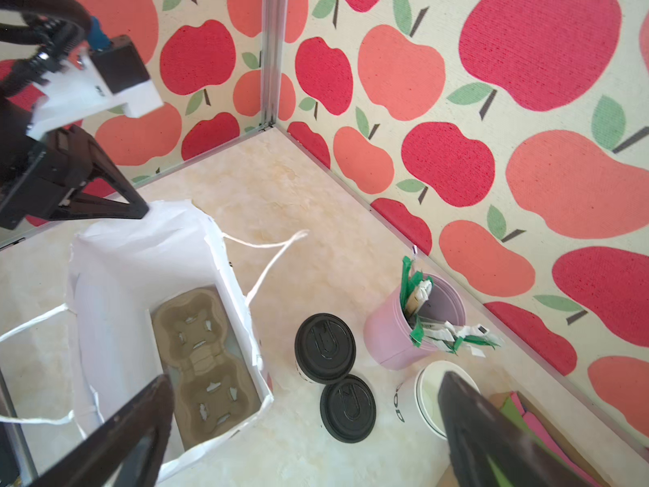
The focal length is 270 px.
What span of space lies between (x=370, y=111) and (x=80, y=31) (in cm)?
53.3

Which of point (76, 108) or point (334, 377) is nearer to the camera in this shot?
point (76, 108)

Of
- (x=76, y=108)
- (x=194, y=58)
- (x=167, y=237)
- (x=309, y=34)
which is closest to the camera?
(x=76, y=108)

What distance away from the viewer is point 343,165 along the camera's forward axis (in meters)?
0.732

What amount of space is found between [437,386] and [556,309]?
336 millimetres

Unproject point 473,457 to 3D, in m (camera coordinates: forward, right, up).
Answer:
(0.085, 0.043, -0.058)

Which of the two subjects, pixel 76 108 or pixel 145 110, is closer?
pixel 76 108

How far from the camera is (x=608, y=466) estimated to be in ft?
1.688

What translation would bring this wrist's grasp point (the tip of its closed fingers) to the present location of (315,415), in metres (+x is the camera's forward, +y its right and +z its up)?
(0.355, -0.008, -0.213)

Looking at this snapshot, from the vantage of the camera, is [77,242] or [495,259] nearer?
[77,242]

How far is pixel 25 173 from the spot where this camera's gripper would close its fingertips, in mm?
225

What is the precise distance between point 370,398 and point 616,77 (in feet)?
1.728

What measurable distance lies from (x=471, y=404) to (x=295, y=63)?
76.0 cm

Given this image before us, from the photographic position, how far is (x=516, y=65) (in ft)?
1.349

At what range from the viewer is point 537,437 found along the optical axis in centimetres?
46.9

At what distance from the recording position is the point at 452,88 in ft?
1.569

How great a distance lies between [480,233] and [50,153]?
647mm

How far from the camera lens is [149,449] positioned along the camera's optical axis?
8.1 cm

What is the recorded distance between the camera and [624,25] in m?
0.334

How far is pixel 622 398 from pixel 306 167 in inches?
30.53

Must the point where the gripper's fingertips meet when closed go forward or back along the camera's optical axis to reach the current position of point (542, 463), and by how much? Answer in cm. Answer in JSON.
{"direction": "back", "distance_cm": 3.2}

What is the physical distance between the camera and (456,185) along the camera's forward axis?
560mm

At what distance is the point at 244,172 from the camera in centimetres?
67.7

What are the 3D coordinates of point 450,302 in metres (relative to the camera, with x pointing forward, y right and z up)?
(0.448, 0.195, -0.085)

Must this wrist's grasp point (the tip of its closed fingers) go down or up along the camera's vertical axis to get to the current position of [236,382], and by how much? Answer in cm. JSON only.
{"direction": "down", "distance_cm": 15.1}

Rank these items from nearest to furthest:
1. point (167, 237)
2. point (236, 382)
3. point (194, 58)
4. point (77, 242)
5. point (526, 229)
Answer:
point (77, 242) → point (167, 237) → point (236, 382) → point (526, 229) → point (194, 58)

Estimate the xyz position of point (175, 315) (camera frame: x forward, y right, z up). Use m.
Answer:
(0.425, -0.239, -0.108)
